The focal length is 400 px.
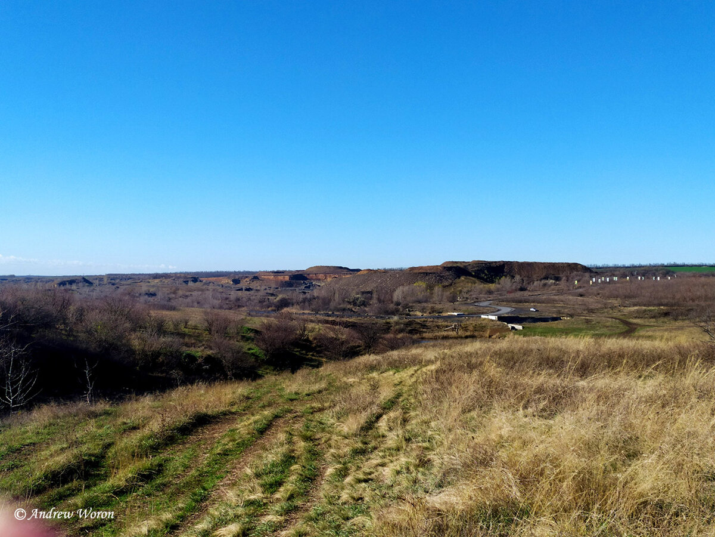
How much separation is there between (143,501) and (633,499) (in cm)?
716

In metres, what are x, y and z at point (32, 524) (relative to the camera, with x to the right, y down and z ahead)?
(-5.06, 3.99, 6.27)

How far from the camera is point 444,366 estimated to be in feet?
44.8

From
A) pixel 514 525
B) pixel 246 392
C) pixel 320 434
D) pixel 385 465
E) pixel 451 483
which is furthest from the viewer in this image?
pixel 246 392

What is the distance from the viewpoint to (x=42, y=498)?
7.04 metres

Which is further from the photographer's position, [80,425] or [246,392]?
[246,392]

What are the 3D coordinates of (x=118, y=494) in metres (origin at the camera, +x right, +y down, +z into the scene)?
(-4.22, 4.00, 7.12)

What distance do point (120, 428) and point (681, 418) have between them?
40.9 feet

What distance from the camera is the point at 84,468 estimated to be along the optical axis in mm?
8188

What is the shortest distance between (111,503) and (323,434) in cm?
413

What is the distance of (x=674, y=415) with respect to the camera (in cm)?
602

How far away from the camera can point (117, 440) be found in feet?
32.5

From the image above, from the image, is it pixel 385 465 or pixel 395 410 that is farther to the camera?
pixel 395 410

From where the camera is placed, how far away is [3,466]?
8.55 meters

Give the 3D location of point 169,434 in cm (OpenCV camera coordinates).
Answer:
(-466, 412, 999)

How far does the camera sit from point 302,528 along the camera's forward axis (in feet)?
16.7

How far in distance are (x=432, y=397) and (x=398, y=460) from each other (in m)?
3.30

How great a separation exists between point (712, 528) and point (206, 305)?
78.5 m

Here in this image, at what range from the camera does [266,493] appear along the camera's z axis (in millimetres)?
6426

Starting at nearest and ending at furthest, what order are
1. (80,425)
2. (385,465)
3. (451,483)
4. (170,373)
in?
(451,483) < (385,465) < (80,425) < (170,373)

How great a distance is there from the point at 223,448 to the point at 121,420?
15.9ft

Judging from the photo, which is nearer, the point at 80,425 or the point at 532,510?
the point at 532,510

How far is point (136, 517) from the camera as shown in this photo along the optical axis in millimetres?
6254
